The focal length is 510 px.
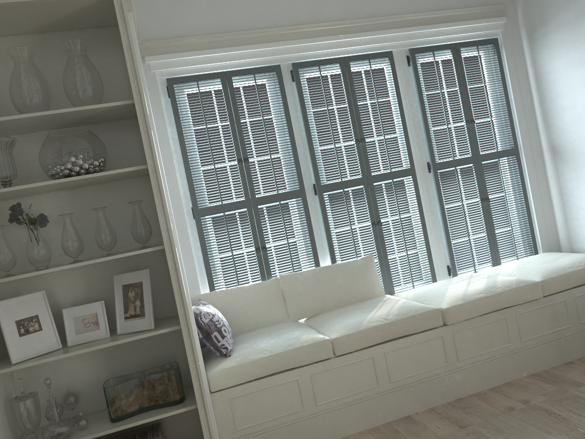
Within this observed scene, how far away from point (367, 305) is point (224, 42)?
221cm

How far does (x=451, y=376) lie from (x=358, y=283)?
0.92 m

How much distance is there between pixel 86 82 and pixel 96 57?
34cm

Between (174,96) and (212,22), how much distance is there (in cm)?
64

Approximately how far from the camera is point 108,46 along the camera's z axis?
9.17 ft

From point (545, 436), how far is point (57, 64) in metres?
3.27

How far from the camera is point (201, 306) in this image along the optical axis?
3.24 m

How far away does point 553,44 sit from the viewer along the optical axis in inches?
162

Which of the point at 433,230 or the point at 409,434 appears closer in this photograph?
the point at 409,434

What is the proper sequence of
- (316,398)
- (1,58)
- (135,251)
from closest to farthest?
(135,251), (1,58), (316,398)

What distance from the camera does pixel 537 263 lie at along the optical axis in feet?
12.9

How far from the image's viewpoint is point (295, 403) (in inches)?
121

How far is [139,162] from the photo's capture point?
2822 millimetres

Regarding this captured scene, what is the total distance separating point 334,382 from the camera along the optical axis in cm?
313

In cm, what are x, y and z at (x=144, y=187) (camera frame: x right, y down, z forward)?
(-82, -18, 282)

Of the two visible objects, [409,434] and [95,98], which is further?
[409,434]

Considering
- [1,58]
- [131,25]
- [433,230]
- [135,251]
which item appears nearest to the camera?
[135,251]

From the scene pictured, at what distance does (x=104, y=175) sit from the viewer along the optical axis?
2.46 metres

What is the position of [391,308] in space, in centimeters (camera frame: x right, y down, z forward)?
(67, 60, 343)

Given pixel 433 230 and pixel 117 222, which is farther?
pixel 433 230

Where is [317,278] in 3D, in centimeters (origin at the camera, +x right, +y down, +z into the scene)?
(19, 44, 378)

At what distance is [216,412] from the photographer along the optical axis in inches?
116

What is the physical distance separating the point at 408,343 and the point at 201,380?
4.67ft
